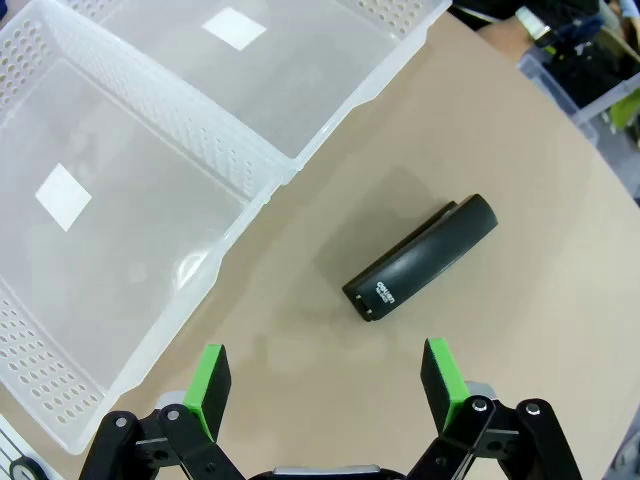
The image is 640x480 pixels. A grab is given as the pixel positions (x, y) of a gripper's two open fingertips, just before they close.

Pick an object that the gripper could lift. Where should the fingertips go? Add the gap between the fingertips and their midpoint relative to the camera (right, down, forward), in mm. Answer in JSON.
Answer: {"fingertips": [[396, 228], [436, 286]], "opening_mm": 52, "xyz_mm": [69, 8, 257]}

